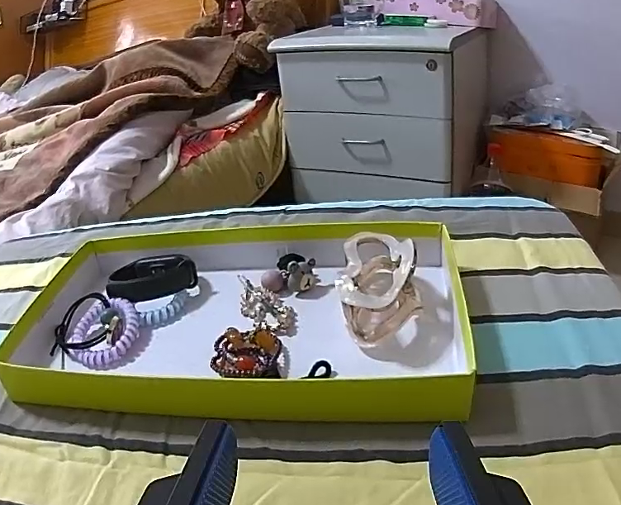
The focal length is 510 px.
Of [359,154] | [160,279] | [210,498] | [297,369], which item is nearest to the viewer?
[210,498]

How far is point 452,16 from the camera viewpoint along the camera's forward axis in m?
1.115

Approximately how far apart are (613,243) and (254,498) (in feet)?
4.589

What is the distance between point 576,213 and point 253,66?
82.9cm

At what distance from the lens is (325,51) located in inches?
39.80

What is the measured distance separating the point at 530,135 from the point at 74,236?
1031 mm

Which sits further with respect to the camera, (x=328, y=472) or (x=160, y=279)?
(x=160, y=279)

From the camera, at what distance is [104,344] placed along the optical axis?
31.1cm

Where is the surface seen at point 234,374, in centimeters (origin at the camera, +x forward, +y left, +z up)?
(26.4, 4.1, -6.5)

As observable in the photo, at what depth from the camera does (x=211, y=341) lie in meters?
0.305

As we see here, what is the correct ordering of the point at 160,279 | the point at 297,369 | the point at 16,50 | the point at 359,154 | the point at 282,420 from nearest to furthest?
the point at 282,420, the point at 297,369, the point at 160,279, the point at 359,154, the point at 16,50

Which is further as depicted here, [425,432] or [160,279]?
[160,279]

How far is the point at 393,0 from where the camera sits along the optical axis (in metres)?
1.182

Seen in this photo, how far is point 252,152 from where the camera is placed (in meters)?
1.102

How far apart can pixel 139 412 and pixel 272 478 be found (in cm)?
8.8

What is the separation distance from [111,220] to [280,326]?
1.879 ft

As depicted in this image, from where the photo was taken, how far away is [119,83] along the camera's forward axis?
117.9 cm

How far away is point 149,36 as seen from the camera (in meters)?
1.716

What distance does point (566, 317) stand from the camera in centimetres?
29.1

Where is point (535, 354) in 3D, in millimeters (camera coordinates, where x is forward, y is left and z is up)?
(267, -129, -56)

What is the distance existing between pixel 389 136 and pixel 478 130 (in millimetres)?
313

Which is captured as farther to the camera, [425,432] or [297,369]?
[297,369]

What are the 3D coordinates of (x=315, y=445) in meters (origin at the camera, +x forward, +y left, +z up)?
(0.231, -0.002, -0.092)
